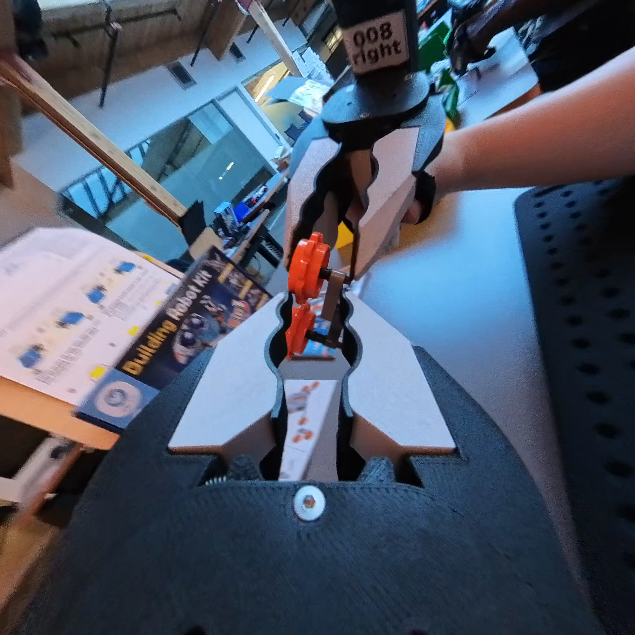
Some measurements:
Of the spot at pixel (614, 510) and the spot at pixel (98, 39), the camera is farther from the spot at pixel (98, 39).
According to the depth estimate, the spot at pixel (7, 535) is 3721 millimeters from the camera.
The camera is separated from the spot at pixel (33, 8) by 2159 millimeters.
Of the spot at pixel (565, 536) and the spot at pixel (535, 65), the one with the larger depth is the spot at pixel (535, 65).
